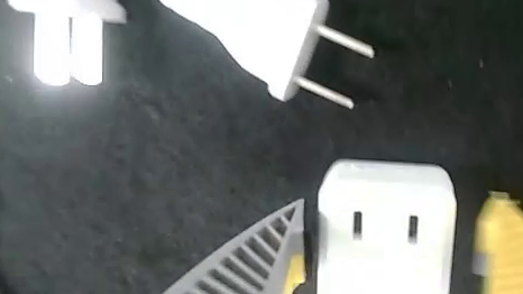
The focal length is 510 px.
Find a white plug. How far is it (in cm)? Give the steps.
Position in the image: (387, 213)
Edge pixels: (318, 284), (449, 286)
Apparent span = sqrt((449 - 318)^2 + (286 - 284)^2) = 131 px
Physical span ≈ 2.9 cm
Distance = focal length * physical span / apparent span = 510 * 2.9 / 131 = 11.3 cm
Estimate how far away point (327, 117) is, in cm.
12.8
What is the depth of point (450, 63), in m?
0.121
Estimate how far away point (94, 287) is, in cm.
14.6
